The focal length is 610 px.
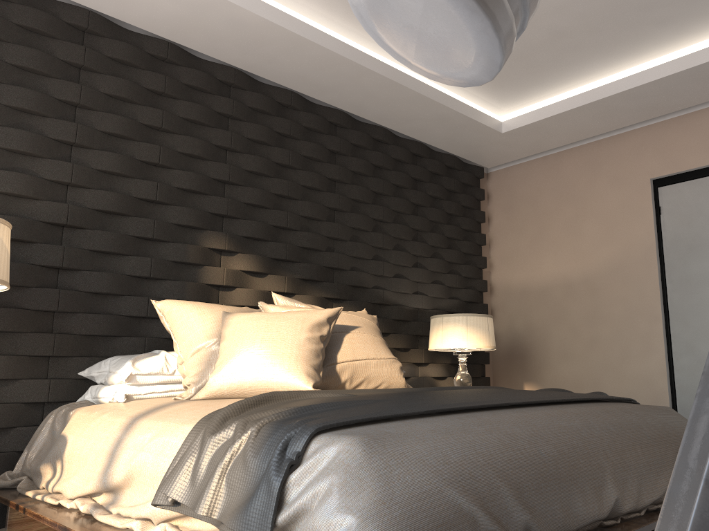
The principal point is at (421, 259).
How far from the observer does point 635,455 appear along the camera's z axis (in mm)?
1905

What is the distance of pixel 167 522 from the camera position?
5.54 feet

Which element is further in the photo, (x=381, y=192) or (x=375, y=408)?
(x=381, y=192)

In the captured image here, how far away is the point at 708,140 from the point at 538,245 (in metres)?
1.49

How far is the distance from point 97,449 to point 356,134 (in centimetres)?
272

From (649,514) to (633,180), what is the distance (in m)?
3.05

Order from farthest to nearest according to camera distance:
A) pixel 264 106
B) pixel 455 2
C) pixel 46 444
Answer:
1. pixel 264 106
2. pixel 46 444
3. pixel 455 2

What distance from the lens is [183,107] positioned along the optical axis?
3323 millimetres

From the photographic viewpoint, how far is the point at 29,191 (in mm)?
2707

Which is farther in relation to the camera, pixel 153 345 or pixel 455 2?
pixel 153 345

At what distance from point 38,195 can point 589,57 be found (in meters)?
3.17

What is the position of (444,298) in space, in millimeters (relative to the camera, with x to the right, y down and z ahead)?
(175, 301, 4710)

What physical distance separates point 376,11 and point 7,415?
9.75 ft

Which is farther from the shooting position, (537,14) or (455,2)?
(537,14)

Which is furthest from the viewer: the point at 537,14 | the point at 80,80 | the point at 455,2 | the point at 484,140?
the point at 484,140

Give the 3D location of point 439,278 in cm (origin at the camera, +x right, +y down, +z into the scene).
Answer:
(14, 15, 472)

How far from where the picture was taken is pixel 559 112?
14.0 ft

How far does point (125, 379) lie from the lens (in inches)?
96.2

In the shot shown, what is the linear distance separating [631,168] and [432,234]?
1.56m

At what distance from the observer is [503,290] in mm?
5181

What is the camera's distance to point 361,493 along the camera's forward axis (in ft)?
3.94

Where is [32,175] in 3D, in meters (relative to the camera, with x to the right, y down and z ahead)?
(-1.74, -0.37, 2.73)

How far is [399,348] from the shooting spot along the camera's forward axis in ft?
14.0
